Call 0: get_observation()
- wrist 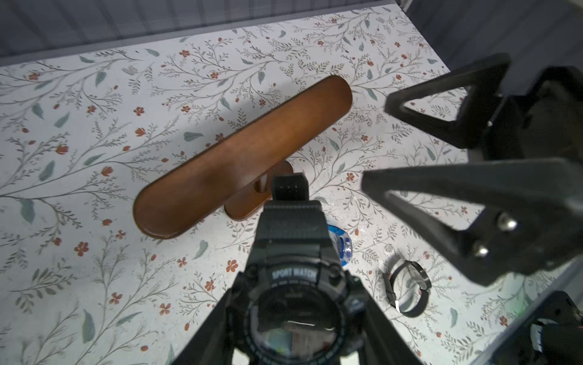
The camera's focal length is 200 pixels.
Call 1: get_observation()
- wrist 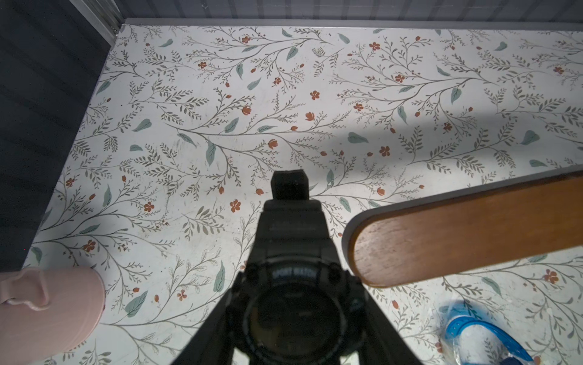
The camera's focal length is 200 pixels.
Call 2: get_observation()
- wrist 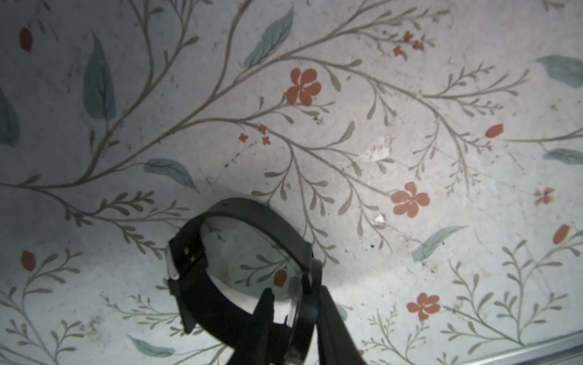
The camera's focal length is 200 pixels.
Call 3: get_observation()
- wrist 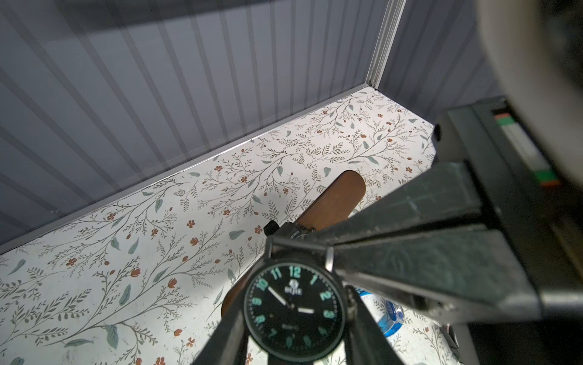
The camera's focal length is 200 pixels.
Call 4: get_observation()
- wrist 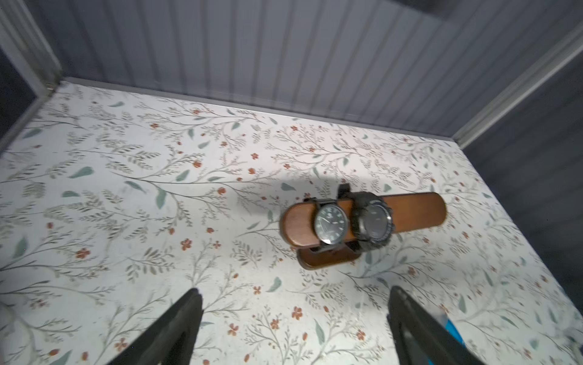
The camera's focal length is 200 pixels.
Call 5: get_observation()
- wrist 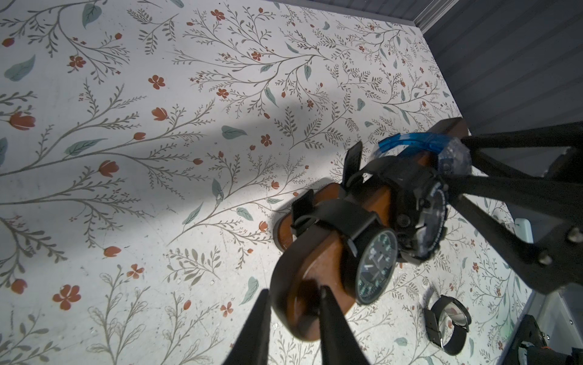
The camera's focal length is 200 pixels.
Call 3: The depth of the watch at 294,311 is 7 cm.
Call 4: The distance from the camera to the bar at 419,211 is 28 cm.
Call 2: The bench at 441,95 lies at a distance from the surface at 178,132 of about 12 cm.
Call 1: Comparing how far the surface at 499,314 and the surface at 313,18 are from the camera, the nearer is the surface at 499,314.
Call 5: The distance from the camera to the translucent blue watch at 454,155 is 15 cm.
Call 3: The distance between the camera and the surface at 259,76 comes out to 52 cm.
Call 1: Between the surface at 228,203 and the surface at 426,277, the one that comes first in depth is the surface at 426,277.
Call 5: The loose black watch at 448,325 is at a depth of 34 cm.
